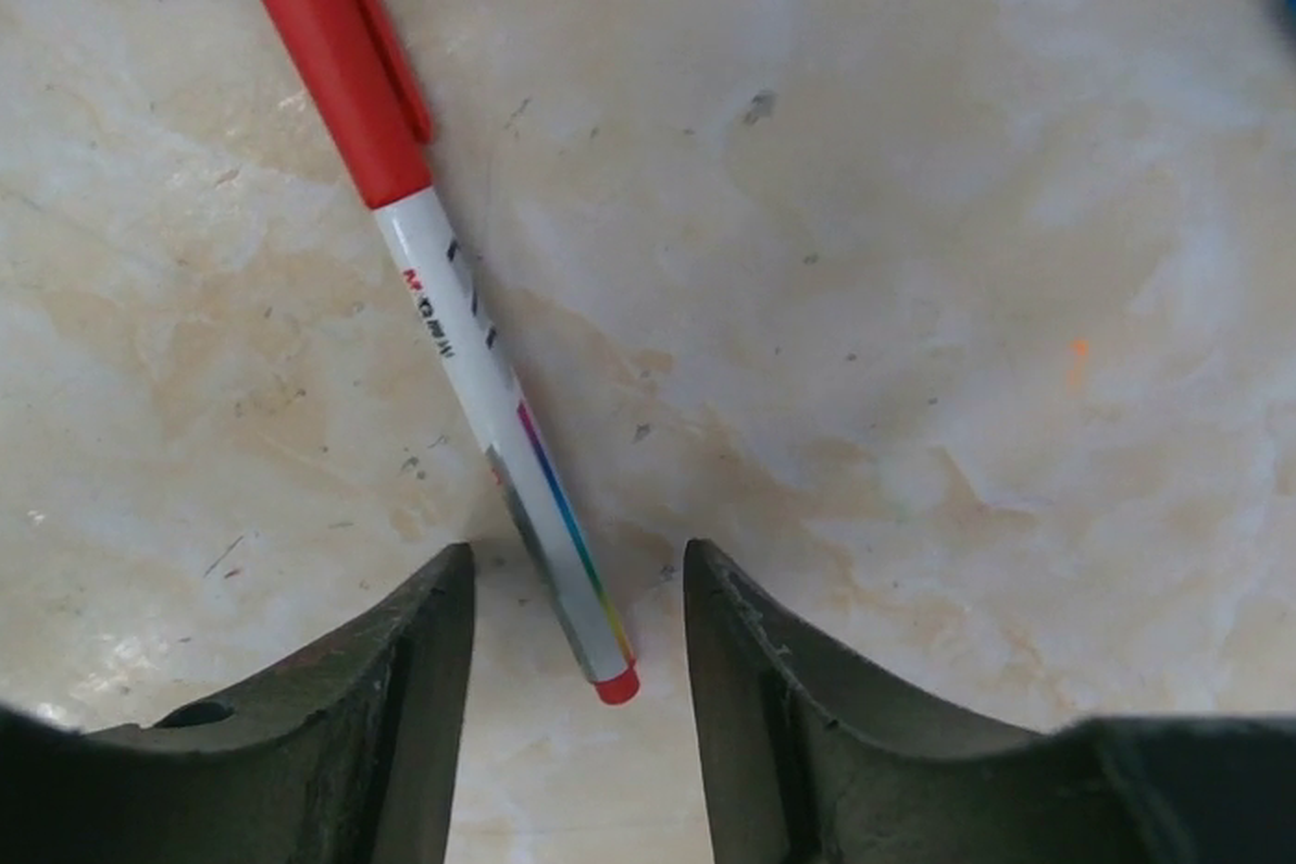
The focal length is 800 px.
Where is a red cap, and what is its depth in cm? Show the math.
Pixel: (341, 41)
Endpoints: (316, 108), (406, 63)
Size in pixels = √((406 - 316)² + (108 - 63)²) = 101 px
True size ≈ 1.4 cm
Distance from the camera = focal length × true size / size in pixels = 800 × 1.4 / 101 = 11.1 cm
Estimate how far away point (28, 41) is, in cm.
11.4
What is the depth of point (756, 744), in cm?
7.2
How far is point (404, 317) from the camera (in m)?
0.13
